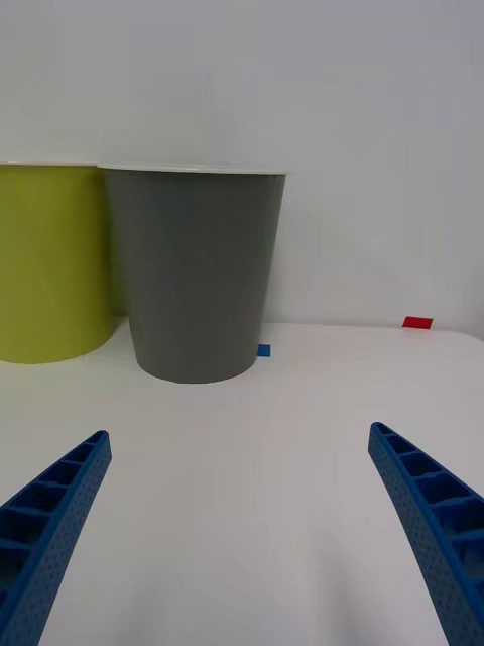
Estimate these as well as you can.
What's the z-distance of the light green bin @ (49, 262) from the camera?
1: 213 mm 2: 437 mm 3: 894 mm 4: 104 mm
2: 437 mm

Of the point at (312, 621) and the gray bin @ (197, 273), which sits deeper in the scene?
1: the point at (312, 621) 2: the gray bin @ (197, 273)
2: the gray bin @ (197, 273)

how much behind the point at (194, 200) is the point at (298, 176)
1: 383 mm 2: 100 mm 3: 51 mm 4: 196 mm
4: 196 mm

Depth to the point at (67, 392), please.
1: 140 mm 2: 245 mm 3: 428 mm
3: 428 mm

